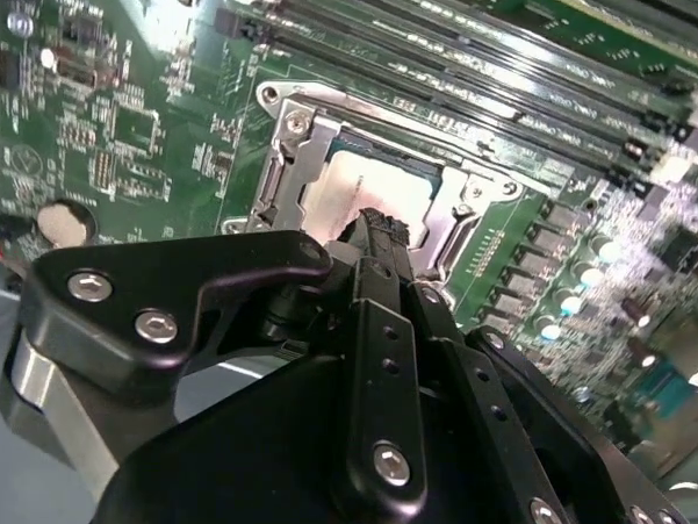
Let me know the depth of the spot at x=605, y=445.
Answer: 9.4 cm
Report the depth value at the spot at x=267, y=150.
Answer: 17.1 cm
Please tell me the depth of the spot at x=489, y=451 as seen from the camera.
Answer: 7.4 cm
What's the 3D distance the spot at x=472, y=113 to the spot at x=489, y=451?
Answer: 12.1 cm
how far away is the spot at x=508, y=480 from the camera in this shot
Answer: 6.9 cm
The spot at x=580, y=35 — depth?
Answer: 13.2 cm
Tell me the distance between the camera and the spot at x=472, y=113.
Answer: 16.0 cm
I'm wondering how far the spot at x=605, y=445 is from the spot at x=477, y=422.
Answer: 3.5 cm
